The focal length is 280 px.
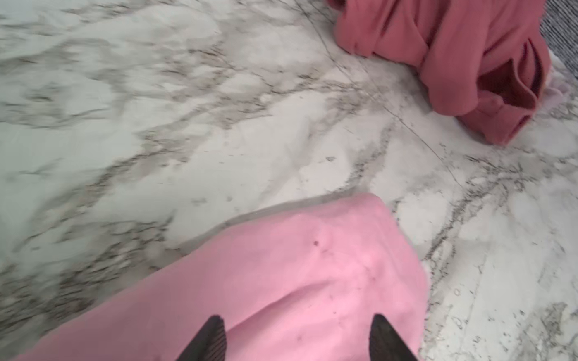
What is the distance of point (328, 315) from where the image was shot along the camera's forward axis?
20.1 centimetres

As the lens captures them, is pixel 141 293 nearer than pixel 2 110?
Yes

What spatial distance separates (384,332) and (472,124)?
0.304 m

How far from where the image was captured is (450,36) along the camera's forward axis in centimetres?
25.8

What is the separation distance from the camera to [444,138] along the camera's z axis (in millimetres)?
302

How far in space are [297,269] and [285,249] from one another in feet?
0.052

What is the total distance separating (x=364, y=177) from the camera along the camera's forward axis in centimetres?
26.1

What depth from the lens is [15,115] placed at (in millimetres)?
212

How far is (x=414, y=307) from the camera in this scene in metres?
0.209

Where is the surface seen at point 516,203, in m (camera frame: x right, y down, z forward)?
(0.242, 0.023, 0.291)

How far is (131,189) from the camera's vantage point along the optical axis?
21.1 cm

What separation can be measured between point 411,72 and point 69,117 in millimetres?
348

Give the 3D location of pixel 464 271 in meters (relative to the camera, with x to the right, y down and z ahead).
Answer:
(0.158, 0.076, 0.247)

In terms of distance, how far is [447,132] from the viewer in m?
0.307

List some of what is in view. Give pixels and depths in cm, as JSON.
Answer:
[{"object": "pink cloth", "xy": [273, 283], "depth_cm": 19.5}]

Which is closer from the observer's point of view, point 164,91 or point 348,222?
point 348,222

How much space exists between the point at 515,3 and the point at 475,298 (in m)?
0.265
